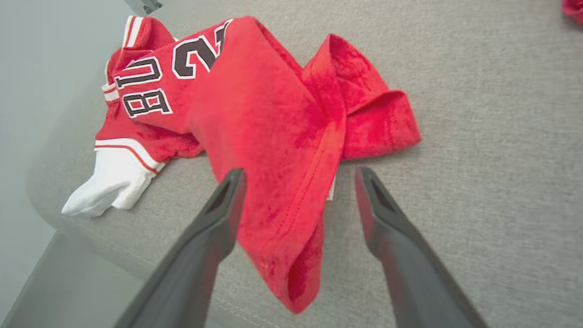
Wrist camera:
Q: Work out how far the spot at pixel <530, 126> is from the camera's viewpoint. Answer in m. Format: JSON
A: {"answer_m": 0.17}
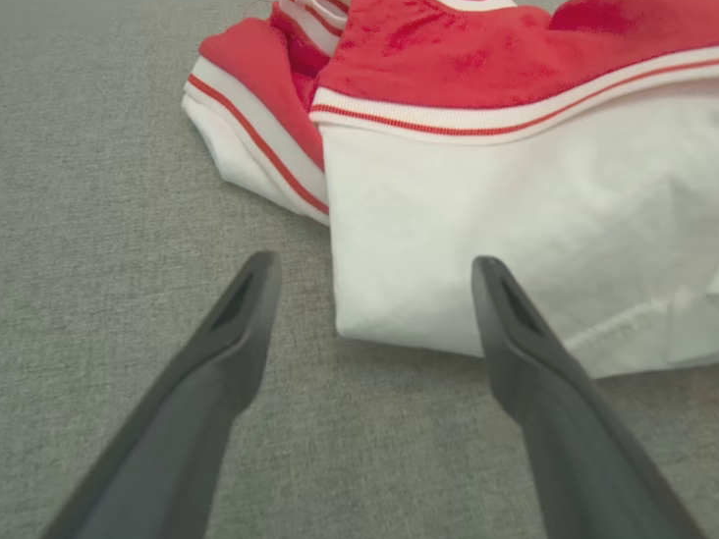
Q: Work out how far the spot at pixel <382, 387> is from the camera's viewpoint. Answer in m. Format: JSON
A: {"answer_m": 0.14}
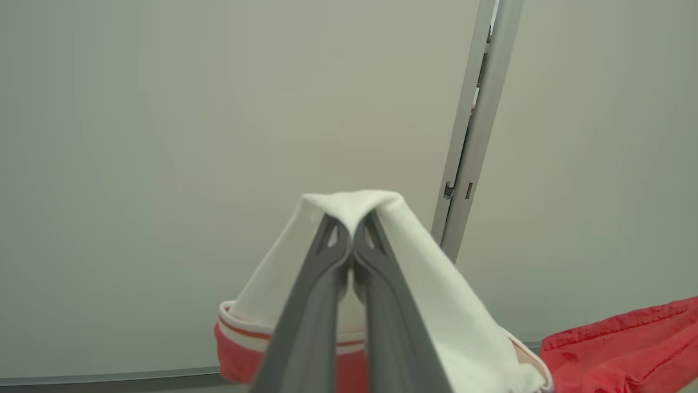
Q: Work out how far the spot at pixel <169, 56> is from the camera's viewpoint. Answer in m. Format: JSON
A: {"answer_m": 0.45}
